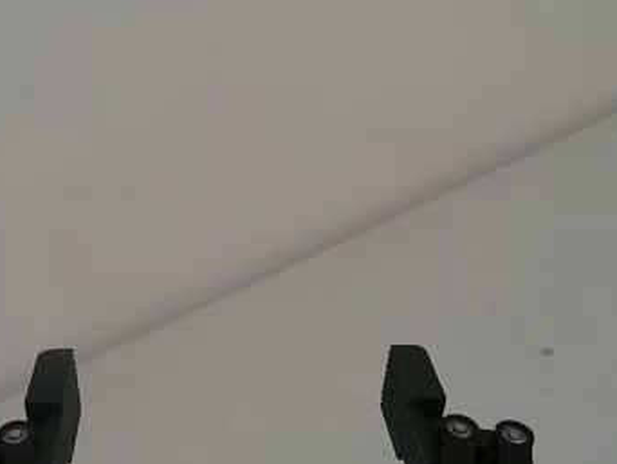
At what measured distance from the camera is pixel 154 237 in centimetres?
44.4

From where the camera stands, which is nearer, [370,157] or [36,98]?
[36,98]

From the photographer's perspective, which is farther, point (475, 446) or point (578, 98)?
point (578, 98)

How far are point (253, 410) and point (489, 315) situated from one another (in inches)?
5.96

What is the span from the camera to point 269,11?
0.440 meters

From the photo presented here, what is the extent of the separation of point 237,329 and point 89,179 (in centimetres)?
12.6

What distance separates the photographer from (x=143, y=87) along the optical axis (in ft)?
1.340

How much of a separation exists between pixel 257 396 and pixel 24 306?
155mm

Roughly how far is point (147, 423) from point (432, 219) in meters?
0.270

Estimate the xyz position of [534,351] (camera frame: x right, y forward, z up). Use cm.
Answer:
(11.7, 38.7, -6.3)

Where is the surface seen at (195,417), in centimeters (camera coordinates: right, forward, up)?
(-5.8, 35.7, -9.6)

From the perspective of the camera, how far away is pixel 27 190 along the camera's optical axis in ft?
1.271

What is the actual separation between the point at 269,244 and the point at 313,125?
0.086 m

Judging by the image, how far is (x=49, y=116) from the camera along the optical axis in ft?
1.253

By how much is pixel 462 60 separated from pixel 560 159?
0.415 feet

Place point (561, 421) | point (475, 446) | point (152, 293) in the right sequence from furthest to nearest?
point (152, 293) > point (561, 421) > point (475, 446)

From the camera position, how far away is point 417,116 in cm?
53.6

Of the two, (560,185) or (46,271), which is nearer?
(46,271)

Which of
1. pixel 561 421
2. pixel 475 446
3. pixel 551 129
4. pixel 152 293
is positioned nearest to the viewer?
pixel 475 446

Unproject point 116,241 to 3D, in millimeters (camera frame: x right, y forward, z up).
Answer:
(-119, 429, -5)

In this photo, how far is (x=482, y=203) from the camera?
55.1 cm

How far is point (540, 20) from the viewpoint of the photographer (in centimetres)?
56.8

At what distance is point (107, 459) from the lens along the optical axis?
333 mm
